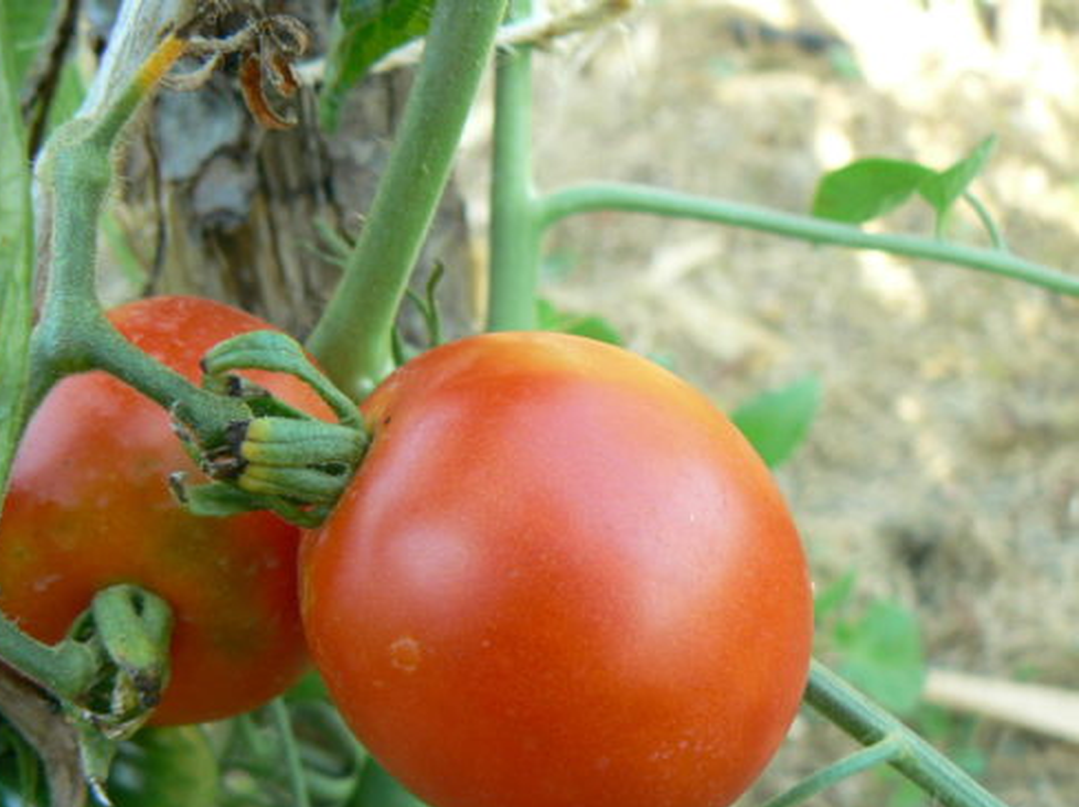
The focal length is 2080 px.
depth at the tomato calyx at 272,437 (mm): 237
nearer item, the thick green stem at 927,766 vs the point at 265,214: thick green stem at 927,766
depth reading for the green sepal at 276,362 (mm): 242
